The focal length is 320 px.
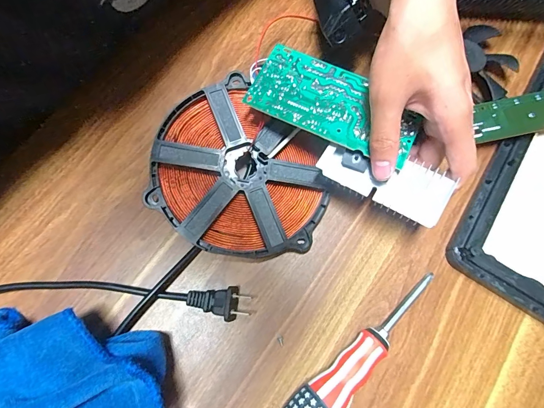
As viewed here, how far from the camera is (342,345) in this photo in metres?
0.270

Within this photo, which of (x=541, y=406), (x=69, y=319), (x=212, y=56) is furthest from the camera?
(x=212, y=56)

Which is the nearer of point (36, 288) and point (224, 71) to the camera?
point (36, 288)

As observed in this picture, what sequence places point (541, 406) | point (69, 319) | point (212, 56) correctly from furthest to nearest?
point (212, 56) > point (541, 406) > point (69, 319)

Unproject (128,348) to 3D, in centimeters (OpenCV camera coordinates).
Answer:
(-10.7, 10.8, 24.1)

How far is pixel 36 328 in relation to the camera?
225 mm

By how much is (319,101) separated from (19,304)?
12.16 inches

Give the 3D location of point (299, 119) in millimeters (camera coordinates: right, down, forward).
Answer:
(23, -72, 274)

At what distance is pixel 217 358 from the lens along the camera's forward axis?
10.40 inches

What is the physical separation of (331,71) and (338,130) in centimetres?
6.2

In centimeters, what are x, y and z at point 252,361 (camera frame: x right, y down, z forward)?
(-1.6, 12.9, 26.3)

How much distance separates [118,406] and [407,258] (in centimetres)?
25.2

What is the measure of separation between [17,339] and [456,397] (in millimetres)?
335

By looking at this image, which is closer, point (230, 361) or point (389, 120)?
point (389, 120)

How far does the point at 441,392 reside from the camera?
0.862 feet

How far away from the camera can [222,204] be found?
0.280m

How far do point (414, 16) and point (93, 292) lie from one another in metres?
0.323

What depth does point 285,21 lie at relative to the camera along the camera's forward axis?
36.0cm

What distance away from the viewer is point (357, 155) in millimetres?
270

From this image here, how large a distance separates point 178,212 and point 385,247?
7.41 inches

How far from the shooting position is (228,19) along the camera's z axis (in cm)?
36.2

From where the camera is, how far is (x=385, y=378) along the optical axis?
26.5 cm

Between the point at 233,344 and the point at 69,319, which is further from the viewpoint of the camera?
the point at 233,344
